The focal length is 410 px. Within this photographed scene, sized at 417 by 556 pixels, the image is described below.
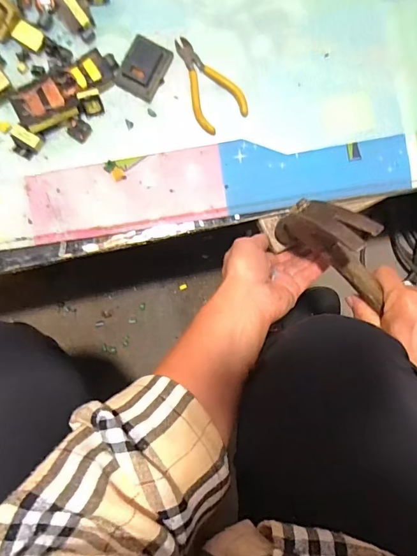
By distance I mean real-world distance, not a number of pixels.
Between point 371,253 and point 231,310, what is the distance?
0.47m

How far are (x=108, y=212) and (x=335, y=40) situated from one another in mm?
309

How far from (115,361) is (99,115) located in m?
0.43

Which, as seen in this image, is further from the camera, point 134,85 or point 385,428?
point 134,85

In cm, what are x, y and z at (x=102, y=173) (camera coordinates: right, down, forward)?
(-11.2, -11.0, 43.0)

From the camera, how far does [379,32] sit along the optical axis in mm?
450

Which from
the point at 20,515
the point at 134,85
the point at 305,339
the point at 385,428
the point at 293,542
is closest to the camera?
the point at 20,515

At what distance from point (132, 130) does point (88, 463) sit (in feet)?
1.08

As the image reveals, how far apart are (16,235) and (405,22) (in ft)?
1.59

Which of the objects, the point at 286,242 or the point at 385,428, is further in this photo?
the point at 286,242

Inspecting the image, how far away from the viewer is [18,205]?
16.82 inches

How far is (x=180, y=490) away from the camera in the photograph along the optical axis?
0.27 m

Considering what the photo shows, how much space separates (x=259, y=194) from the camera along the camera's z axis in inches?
17.39

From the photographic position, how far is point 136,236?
439mm

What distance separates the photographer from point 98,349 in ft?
2.31

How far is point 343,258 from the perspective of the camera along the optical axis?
369 millimetres

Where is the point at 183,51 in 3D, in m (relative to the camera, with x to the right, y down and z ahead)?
(-0.027, -0.241, 0.435)

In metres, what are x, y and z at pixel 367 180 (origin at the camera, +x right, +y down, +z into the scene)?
(0.174, -0.107, 0.448)

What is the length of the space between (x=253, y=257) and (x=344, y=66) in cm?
24.2

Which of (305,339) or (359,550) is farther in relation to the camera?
(305,339)

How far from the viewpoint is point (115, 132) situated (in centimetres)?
43.3

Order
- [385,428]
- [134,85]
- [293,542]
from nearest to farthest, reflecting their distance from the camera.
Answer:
[293,542] < [385,428] < [134,85]

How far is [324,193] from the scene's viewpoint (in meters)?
0.45
